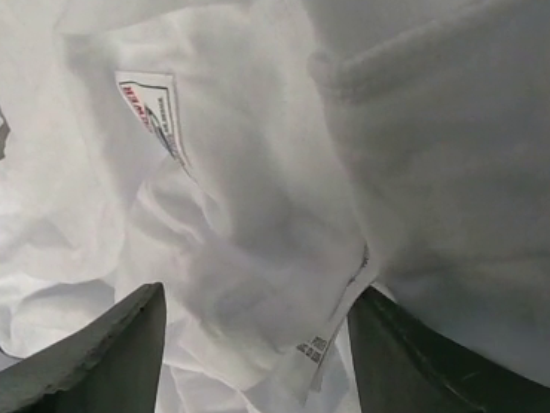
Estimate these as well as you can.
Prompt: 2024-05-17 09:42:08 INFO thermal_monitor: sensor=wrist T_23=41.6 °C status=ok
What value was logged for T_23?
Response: 41.6 °C

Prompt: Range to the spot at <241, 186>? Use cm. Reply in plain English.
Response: 15.8 cm, roughly.

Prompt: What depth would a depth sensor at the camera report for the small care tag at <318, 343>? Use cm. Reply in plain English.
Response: Maybe 16.7 cm.

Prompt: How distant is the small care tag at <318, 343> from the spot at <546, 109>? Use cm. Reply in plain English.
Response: approx 9.3 cm

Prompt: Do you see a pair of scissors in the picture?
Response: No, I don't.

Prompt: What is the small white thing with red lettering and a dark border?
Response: It's a label attached to the white fabric.

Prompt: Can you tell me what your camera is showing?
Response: I see rumpled white fabric with printed tags on it, and the two dark fingers of my gripper at the bottom of the view.

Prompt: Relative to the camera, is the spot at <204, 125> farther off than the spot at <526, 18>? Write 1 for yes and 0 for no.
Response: 1

